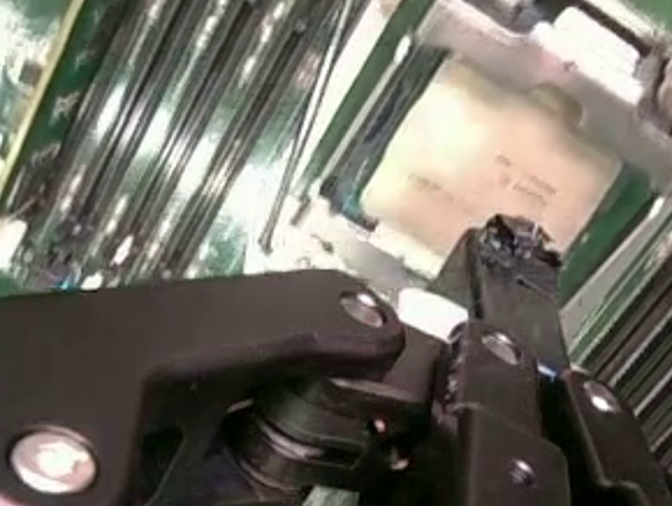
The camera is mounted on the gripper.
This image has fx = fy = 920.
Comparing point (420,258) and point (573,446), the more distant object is point (420,258).
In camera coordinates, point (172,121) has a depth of 19cm.
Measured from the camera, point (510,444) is 10cm away.
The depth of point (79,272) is 19cm.
